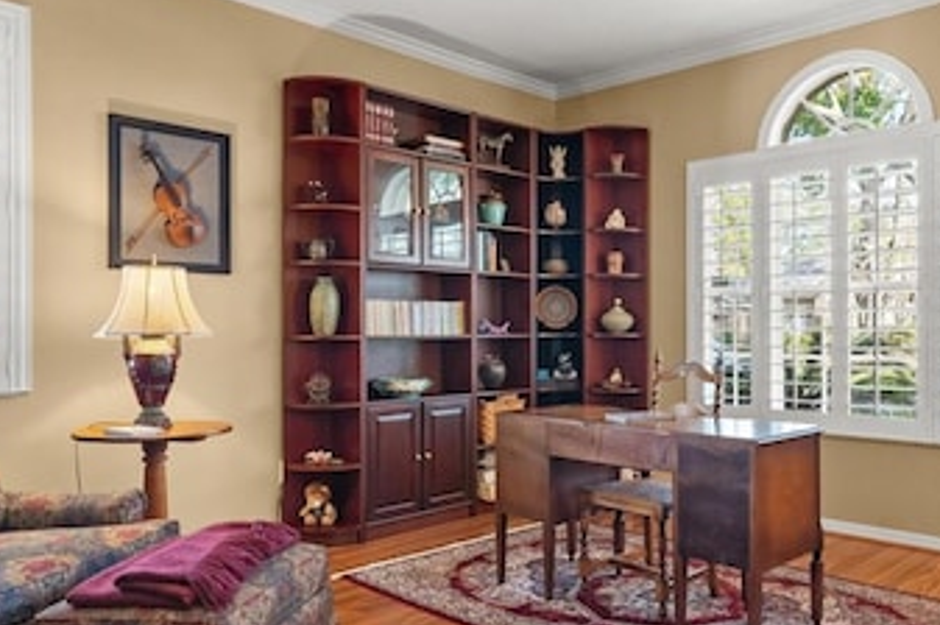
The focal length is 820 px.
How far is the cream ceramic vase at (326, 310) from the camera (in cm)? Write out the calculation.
Edge pixels: (324, 275), (324, 337)
Physical span ≈ 34.6 cm
Span in the image = 337 - 275 = 62 px
Distance from the camera = focal length · physical span / span in the image = 820 · 34.6 / 62 = 457.6 cm
